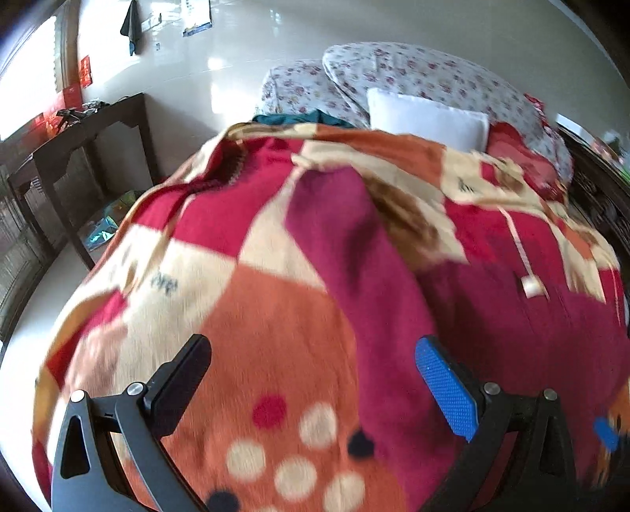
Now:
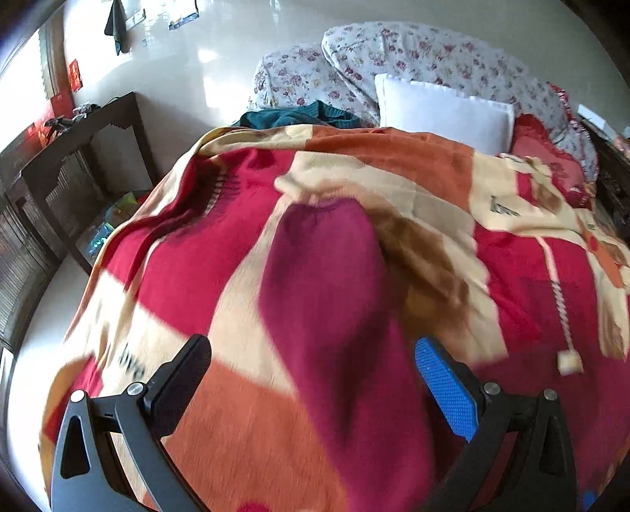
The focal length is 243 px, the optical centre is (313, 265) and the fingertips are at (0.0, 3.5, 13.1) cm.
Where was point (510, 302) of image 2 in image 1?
[475, 244]
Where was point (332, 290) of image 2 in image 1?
[338, 220]
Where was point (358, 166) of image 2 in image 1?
[352, 152]
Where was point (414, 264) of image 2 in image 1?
[394, 210]
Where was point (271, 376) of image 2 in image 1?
[293, 271]
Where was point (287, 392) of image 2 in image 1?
[305, 281]
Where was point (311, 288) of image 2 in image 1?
[322, 219]
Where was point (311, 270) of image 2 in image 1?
[321, 208]
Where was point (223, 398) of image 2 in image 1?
[250, 294]
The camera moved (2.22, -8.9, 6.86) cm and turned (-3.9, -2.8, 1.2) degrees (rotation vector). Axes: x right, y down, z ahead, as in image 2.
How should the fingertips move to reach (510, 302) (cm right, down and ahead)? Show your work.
In image 1: (475, 244)
Lens distortion: too large to triangulate
Depth by eye ~ 19.3 cm
Right of the camera ~ 21.0 cm
Down from the camera ~ 3.9 cm
From the fingertips = (right, down, depth) - fingertips = (21.0, 3.9, 19.3) - (0.0, 3.5, 13.1) = (21.0, 0.4, 6.2) cm
Is that point where the fingertips would close? no
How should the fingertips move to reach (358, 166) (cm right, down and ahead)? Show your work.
In image 1: (352, 152)
Lens distortion: too large to triangulate
Depth by eye ~ 27.7 cm
Right of the camera ~ 5.5 cm
Down from the camera ~ -12.1 cm
From the fingertips = (right, down, depth) - fingertips = (5.5, -12.1, 27.7) - (0.0, 3.5, 13.1) = (5.5, -15.6, 14.6) cm
Is that point where the fingertips would close? no
